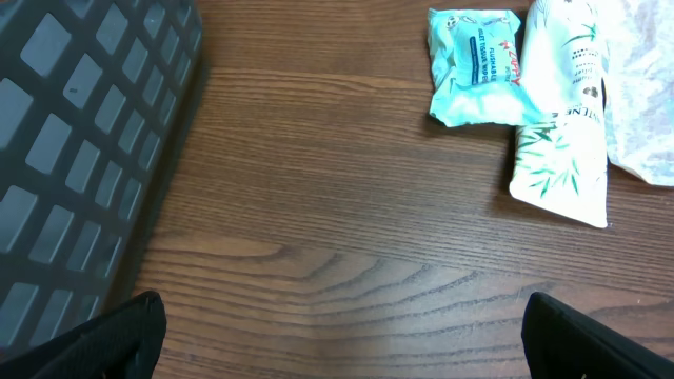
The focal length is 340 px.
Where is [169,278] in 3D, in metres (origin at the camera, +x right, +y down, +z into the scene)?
(-0.124, 0.064, 0.248)

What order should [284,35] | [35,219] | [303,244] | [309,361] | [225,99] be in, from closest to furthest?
[35,219]
[309,361]
[303,244]
[225,99]
[284,35]

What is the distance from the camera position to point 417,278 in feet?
0.760

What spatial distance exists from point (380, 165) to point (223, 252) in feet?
0.444

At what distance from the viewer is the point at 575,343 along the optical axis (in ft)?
0.225

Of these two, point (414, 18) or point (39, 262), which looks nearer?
point (39, 262)

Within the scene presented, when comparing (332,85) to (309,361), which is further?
(332,85)

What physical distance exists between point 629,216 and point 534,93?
0.107 meters

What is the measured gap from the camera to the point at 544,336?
0.077 metres

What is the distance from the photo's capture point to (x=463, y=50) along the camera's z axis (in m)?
0.270

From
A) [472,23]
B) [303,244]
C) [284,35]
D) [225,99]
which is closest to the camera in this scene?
[303,244]

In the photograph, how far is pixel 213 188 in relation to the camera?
275 mm

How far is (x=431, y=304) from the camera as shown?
0.224 m

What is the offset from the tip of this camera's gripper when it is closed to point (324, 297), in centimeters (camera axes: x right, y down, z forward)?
(-0.9, 3.9, 13.7)

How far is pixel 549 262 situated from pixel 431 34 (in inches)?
8.15

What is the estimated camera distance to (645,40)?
10.49 inches

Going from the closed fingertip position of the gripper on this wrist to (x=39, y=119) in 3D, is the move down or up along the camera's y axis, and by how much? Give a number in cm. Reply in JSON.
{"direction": "up", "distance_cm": 6.5}

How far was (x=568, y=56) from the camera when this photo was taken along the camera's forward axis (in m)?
0.249

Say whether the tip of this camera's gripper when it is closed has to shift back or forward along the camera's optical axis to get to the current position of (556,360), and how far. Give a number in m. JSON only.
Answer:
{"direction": "back", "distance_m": 0.022}

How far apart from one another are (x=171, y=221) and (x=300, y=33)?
214 millimetres

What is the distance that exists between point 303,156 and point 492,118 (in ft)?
0.479

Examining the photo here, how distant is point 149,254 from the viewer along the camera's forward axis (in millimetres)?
257

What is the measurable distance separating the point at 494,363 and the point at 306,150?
0.198m

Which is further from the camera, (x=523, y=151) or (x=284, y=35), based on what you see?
(x=284, y=35)

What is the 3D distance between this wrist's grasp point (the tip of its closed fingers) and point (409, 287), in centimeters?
14.6

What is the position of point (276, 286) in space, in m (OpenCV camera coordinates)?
(-0.044, 0.067, 0.238)

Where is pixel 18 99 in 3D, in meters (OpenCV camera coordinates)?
(-0.130, -0.037, 0.138)
